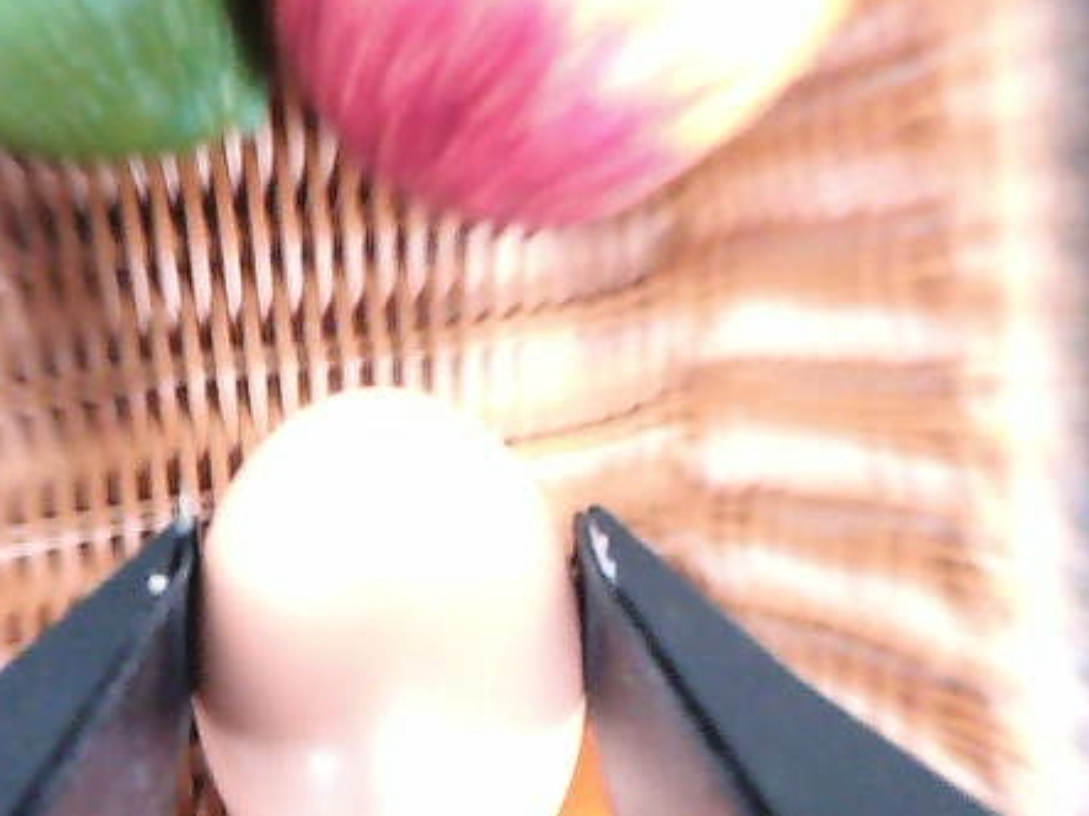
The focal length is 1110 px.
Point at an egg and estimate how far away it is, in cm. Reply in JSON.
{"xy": [392, 701], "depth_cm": 10.5}
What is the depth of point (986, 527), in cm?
15.4
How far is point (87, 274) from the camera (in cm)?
19.1
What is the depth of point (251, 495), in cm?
11.5
